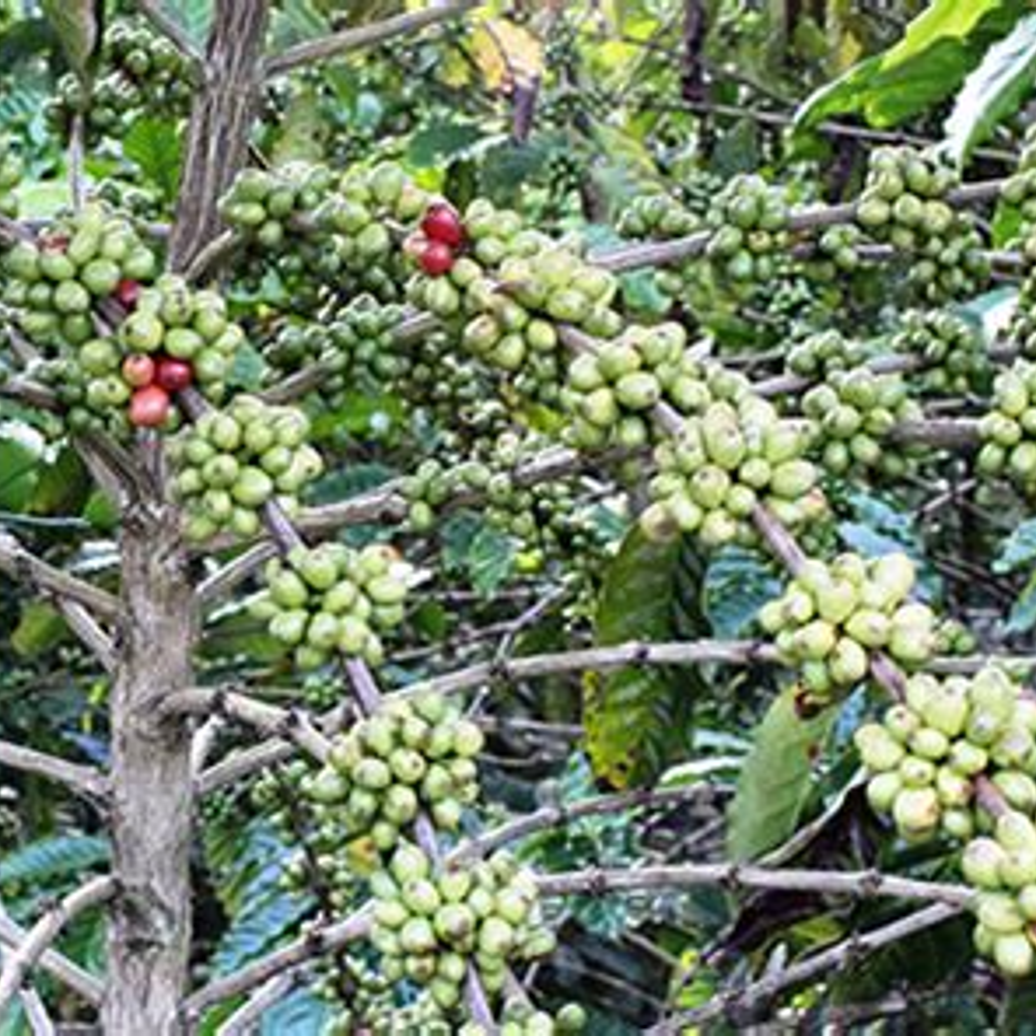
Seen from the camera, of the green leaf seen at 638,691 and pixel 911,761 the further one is the green leaf seen at 638,691.
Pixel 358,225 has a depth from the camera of 85.8 cm.
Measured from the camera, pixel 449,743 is 74.6 cm away.
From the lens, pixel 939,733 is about 69.8 cm away.
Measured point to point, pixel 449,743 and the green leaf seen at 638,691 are 34.1 cm apart.
